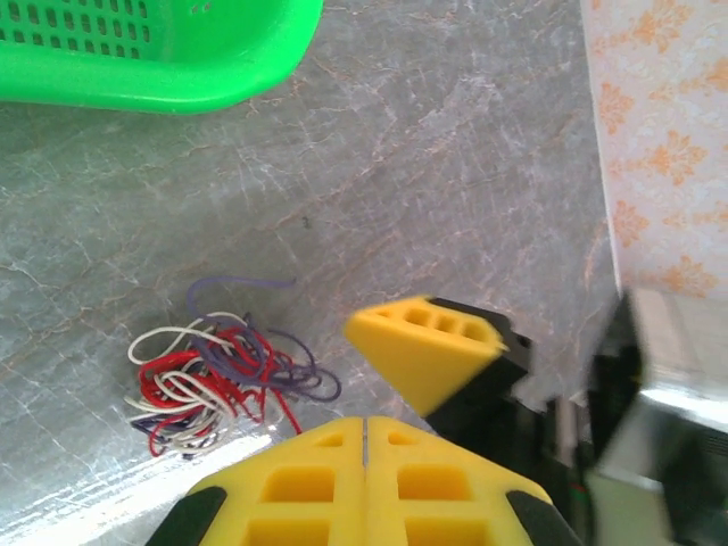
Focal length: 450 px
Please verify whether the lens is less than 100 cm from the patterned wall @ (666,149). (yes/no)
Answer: Yes.
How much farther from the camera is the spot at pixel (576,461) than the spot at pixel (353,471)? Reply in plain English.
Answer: by 9 cm
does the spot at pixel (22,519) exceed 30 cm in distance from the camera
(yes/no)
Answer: No.
